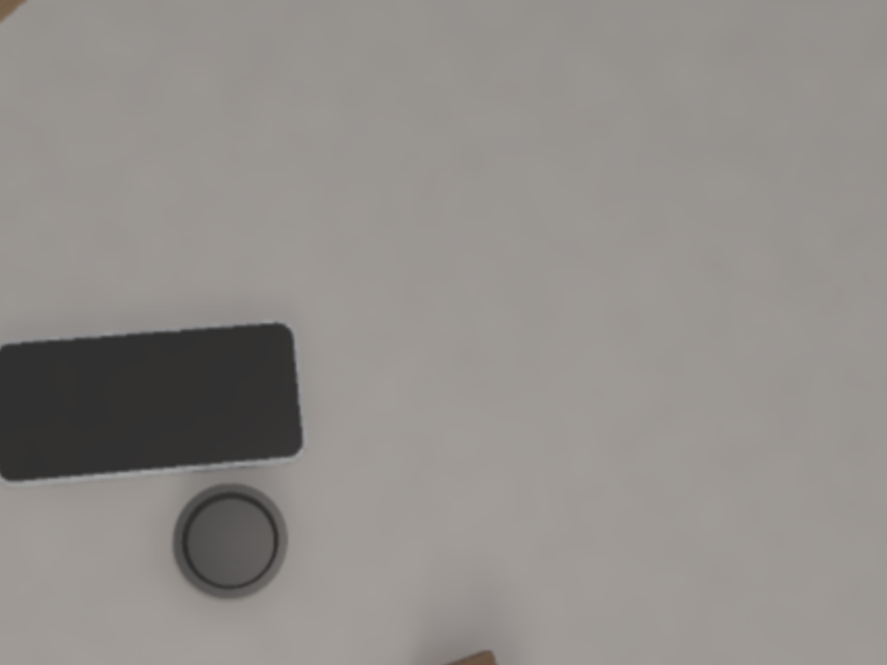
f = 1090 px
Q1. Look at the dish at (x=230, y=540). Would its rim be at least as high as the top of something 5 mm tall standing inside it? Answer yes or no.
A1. yes

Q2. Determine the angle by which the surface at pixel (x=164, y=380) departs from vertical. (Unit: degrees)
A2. 90°

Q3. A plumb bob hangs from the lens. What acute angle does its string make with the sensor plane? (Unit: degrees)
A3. 71°

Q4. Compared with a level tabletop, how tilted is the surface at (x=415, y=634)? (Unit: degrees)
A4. 0°

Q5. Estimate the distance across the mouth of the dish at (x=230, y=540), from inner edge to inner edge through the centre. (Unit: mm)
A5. 46 mm

